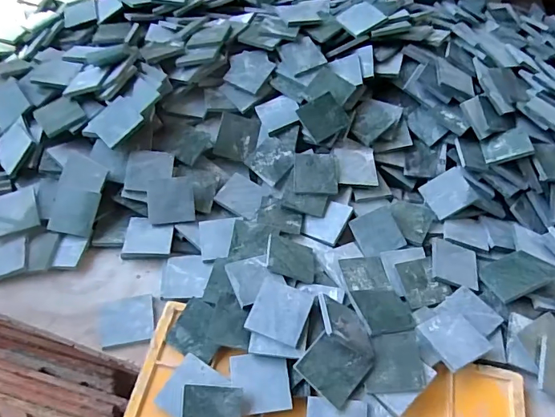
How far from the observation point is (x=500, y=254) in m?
0.495

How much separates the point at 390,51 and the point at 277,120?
17.0 cm

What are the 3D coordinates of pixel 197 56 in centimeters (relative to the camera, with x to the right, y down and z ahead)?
(-9.7, -18.4, 55.5)

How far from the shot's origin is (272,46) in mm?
561

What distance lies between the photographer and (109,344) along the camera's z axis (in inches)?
17.11

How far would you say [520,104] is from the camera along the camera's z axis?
0.531 m

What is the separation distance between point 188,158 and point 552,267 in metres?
0.403

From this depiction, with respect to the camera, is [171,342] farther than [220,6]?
No

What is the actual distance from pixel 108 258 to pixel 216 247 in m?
0.117

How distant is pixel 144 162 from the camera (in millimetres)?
506

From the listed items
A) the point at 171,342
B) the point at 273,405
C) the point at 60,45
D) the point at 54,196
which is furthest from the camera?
the point at 60,45

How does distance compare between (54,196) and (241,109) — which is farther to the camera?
(241,109)

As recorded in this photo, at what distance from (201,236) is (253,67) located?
8.61 inches

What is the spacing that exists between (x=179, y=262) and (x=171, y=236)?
0.034 m

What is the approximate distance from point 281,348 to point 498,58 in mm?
472

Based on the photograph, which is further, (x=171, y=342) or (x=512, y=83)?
(x=512, y=83)

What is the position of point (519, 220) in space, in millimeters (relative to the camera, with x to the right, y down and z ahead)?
(274, 13, 519)

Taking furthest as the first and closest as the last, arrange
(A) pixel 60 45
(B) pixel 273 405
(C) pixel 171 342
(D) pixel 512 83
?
(A) pixel 60 45 → (D) pixel 512 83 → (C) pixel 171 342 → (B) pixel 273 405

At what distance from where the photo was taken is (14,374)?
54.2cm

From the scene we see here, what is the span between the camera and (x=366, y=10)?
1.925ft

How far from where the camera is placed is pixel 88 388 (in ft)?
1.767

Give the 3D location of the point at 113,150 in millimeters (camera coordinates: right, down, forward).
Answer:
(-180, -64, 504)

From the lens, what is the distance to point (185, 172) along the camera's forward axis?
521 mm
